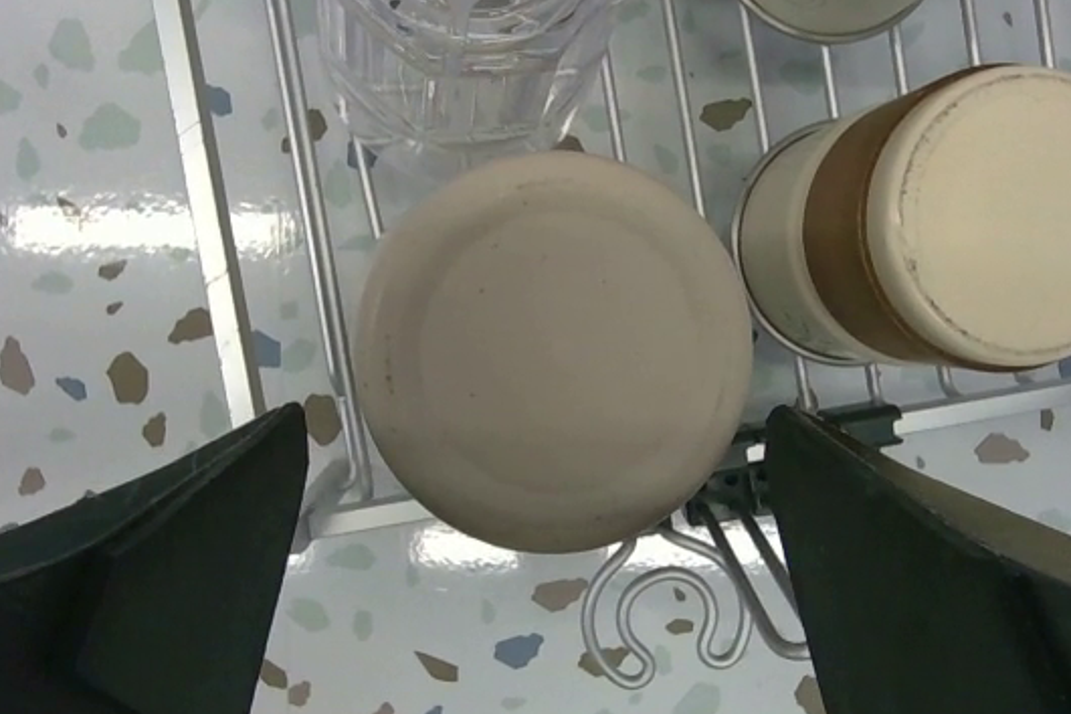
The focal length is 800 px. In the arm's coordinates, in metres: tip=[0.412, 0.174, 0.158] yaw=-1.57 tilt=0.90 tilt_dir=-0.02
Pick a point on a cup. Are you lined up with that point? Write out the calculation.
Cup: pixel (972, 223)
Spot straight below the gripper: (533, 427)
Gap right in the picture ≈ 0.092 m
Gap up in the picture ≈ 0.041 m
Picture right, in the arm's axes = (cos(yaw), sin(yaw)) = (cos(-1.57), sin(-1.57)) = (0.001, -1.000)
Picture up, in the arm's axes = (-sin(yaw), cos(yaw)) = (1.000, 0.001)
Move = gap right * picture right + gap up * picture up = 0.092 * (0.001, -1.000) + 0.041 * (1.000, 0.001) = (0.041, -0.092) m
Target = tip + move = (0.412, 0.174) + (0.041, -0.092) = (0.453, 0.082) m
Length of the move = sqrt(0.041^2 + (-0.092)^2) = 0.101 m
Lined up (within 0.02 m)? 0.101 >= 0.02, so no
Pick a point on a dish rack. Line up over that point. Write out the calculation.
Dish rack: pixel (882, 405)
Spot straight below the gripper: (533, 427)
Gap right in the picture ≈ 0.103 m
Gap up in the picture ≈ -0.002 m
Picture right, in the arm's axes = (cos(yaw), sin(yaw)) = (cos(-1.57), sin(-1.57)) = (0.001, -1.000)
Picture up, in the arm's axes = (-sin(yaw), cos(yaw)) = (1.000, 0.001)
Move = gap right * picture right + gap up * picture up = 0.103 * (0.001, -1.000) + (-0.002) * (1.000, 0.001) = (-0.002, -0.103) m
Target = tip + move = (0.412, 0.174) + (-0.002, -0.103) = (0.410, 0.071) m
Length of the move = sqrt((-0.002)^2 + (-0.103)^2) = 0.103 m
Lined up to begin with (within 0.02 m)? 0.103 >= 0.02, so no
